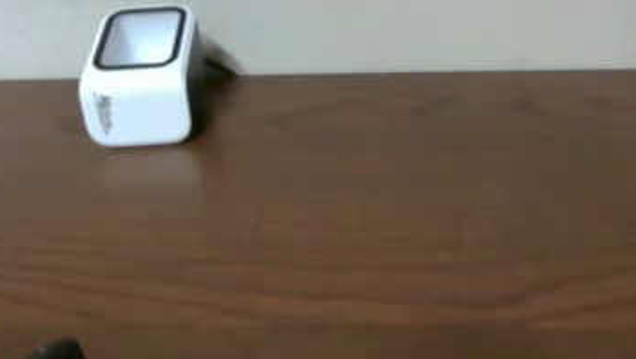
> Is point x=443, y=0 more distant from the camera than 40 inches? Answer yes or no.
no
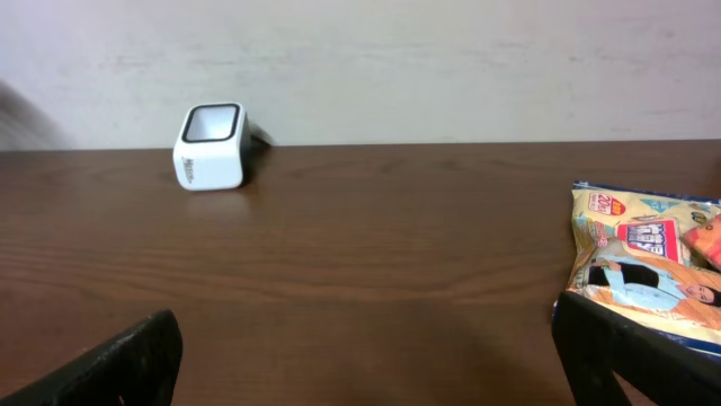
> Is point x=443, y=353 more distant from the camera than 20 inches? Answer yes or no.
no
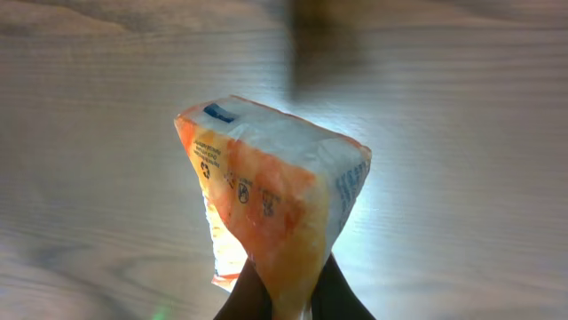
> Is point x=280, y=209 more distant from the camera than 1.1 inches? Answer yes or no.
yes
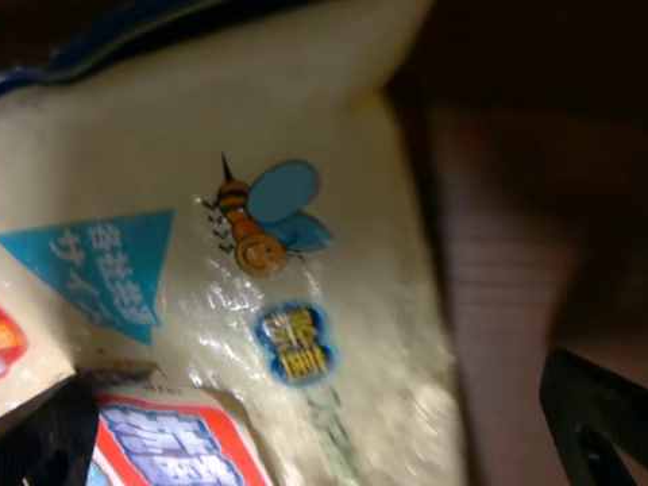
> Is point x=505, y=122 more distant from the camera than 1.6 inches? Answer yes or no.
yes
